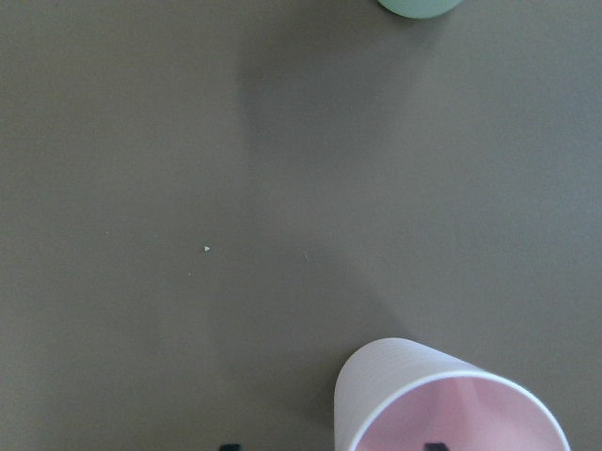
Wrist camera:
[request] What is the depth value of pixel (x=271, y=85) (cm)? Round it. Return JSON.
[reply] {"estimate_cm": 21}
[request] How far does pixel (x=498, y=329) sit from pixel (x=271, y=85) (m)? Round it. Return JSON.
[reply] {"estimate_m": 0.17}
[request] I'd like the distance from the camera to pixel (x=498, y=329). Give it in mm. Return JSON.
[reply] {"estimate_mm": 222}
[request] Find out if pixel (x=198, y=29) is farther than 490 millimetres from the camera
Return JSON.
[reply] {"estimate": false}
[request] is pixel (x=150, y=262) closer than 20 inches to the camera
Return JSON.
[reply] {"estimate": true}
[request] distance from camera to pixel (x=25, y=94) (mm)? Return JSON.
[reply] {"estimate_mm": 208}
